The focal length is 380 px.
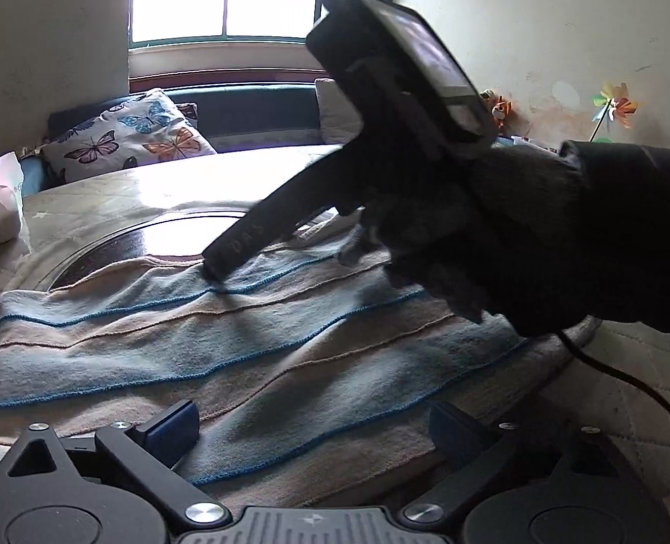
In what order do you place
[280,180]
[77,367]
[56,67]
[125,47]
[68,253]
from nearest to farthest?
[77,367]
[68,253]
[280,180]
[56,67]
[125,47]

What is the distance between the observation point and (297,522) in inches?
2.11

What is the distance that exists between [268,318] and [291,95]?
6.236 ft

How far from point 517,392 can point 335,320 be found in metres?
0.11

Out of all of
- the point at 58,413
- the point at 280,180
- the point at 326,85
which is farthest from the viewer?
the point at 326,85

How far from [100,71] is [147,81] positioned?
38.6 centimetres

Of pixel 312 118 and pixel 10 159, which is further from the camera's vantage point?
pixel 312 118

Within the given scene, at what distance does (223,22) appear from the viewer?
2151 mm

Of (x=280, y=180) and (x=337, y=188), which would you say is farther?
(x=280, y=180)

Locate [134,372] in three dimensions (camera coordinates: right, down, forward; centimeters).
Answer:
(-9.6, 4.6, 15.7)

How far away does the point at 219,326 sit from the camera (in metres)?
0.20

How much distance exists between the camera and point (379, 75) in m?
0.13

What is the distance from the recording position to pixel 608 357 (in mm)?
215

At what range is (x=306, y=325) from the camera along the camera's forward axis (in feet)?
0.69

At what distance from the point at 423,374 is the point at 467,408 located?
0.092 feet

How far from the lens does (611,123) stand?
1.40 metres

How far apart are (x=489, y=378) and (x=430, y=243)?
78mm

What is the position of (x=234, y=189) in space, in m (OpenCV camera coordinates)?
(-0.113, -0.096, 0.411)

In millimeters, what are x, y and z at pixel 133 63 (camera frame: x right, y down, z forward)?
(-1236, -1370, 1862)

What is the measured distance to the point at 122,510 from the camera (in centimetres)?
5.0

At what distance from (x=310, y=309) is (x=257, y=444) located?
0.10 m

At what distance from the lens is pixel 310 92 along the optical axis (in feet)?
6.17

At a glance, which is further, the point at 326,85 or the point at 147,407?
the point at 326,85
